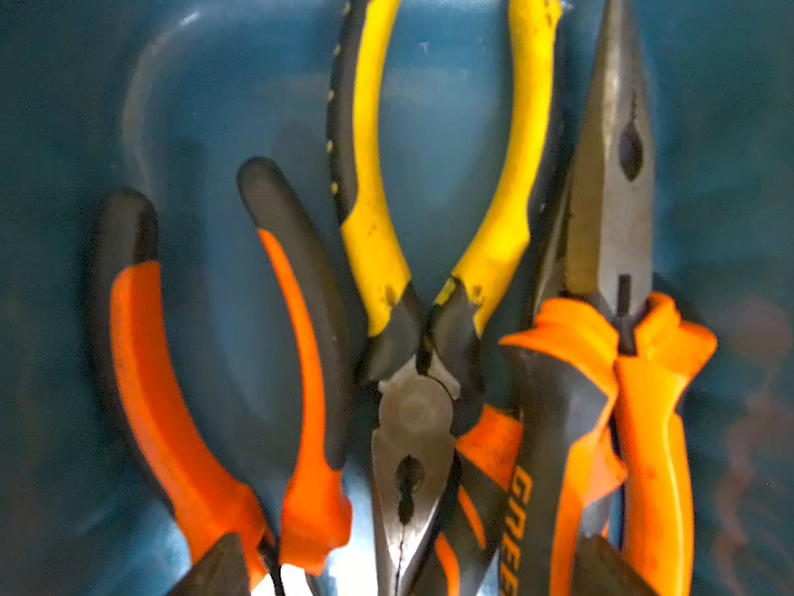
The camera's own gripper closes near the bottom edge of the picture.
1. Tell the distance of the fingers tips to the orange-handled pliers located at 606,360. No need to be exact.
0.06 m
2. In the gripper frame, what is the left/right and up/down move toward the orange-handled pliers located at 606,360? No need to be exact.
0.04 m right / 0.04 m up
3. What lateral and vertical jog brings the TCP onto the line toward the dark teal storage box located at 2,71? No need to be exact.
0.07 m left / 0.09 m up
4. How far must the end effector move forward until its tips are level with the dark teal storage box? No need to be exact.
0.02 m
